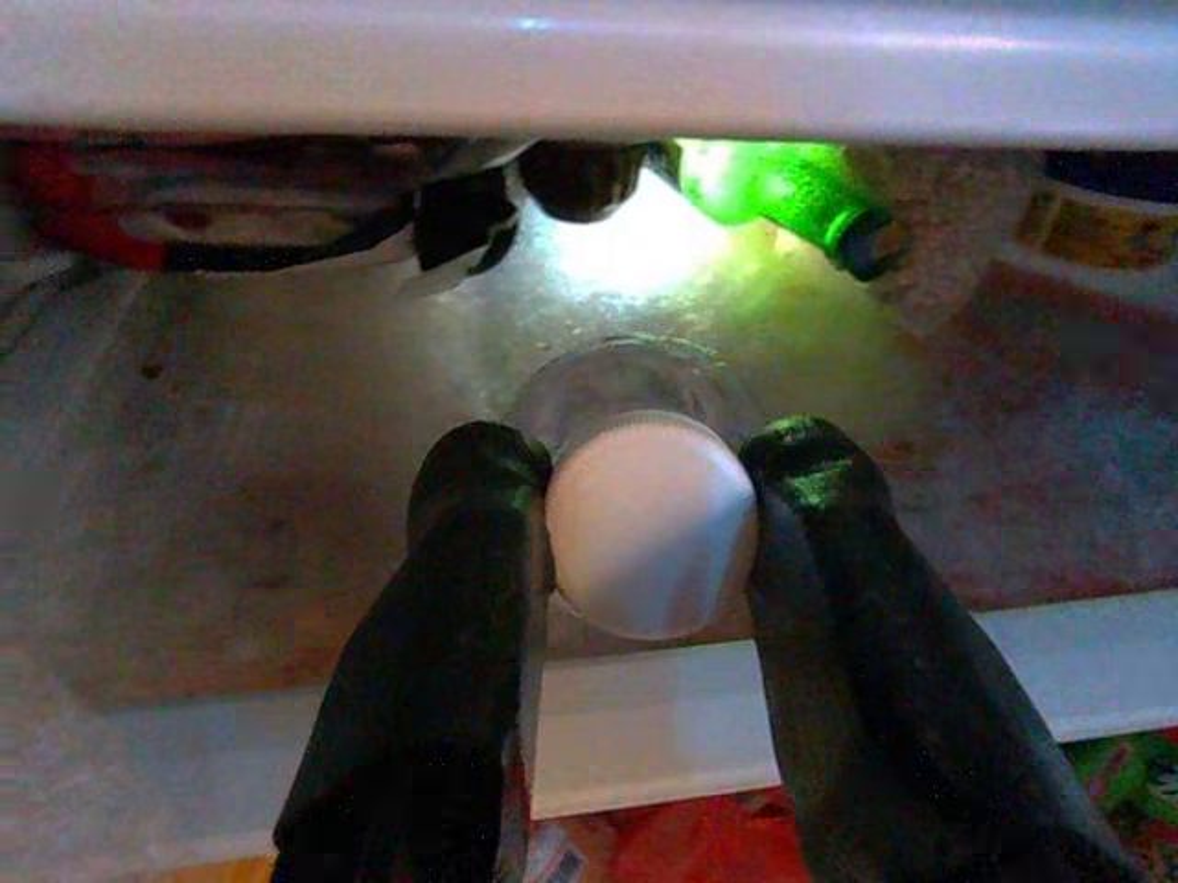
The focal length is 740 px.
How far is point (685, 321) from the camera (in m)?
0.333
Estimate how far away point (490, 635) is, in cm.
6.4
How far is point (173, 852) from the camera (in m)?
0.151
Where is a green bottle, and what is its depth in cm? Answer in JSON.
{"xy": [796, 184], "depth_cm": 34.8}
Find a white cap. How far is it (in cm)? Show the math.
Pixel: (652, 501)
Endpoints: (651, 412), (651, 639)
Apparent size = 639 - 412 = 227 px
Actual size ≈ 2.8 cm
Distance = focal length * actual size / apparent size = 740 * 2.8 / 227 = 9.1 cm
